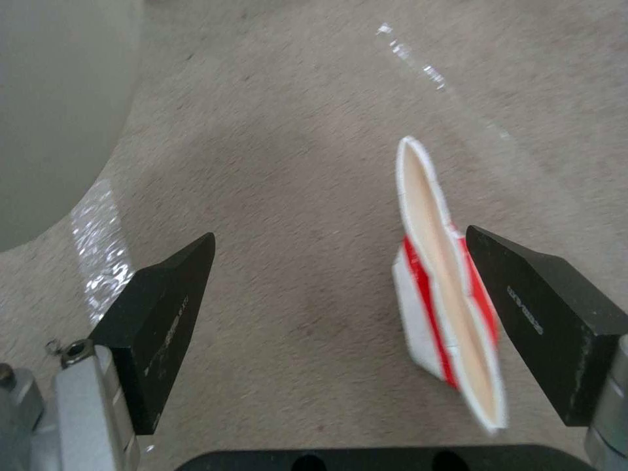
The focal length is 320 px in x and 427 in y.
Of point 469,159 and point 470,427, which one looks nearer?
point 470,427

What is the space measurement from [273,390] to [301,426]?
1.22 inches

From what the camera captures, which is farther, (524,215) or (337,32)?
(337,32)

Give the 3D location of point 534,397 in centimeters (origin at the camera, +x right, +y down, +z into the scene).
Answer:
(17.0, 9.4, 24.6)

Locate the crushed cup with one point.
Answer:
(444, 294)

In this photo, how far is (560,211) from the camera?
0.310 metres

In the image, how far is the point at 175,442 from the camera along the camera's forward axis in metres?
0.252

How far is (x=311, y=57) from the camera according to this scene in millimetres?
450

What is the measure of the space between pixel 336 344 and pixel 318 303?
0.110 ft

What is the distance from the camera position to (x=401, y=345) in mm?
269

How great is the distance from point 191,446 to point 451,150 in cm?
33.2

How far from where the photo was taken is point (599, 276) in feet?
0.918

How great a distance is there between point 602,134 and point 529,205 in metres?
0.119

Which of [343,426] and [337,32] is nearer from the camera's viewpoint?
[343,426]

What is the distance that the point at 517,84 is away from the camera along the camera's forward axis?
38.9cm

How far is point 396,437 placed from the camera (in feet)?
0.795

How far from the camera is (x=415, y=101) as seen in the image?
15.34 inches

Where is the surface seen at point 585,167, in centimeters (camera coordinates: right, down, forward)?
(27.9, -5.3, 32.8)
